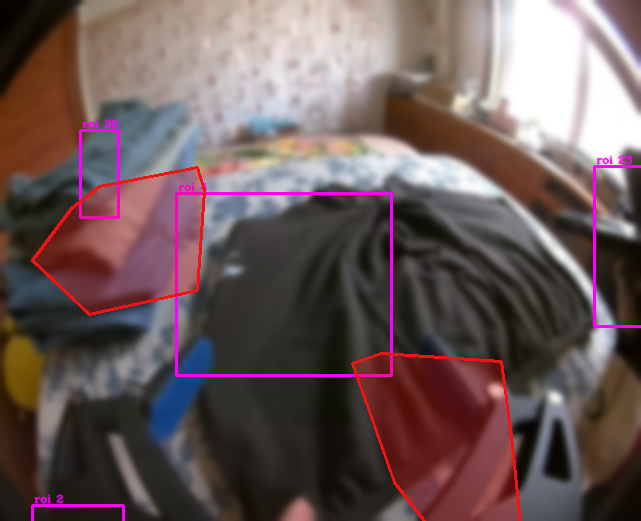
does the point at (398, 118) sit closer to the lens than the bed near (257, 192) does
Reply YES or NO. NO
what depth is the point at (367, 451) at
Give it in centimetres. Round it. 11 cm
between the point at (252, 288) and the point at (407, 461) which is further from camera The point at (252, 288)
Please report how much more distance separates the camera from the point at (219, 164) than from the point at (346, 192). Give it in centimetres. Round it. 72 cm
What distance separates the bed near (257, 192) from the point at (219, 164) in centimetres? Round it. 87 cm
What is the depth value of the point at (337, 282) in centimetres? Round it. 19 cm
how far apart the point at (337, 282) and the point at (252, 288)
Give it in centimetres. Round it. 6 cm
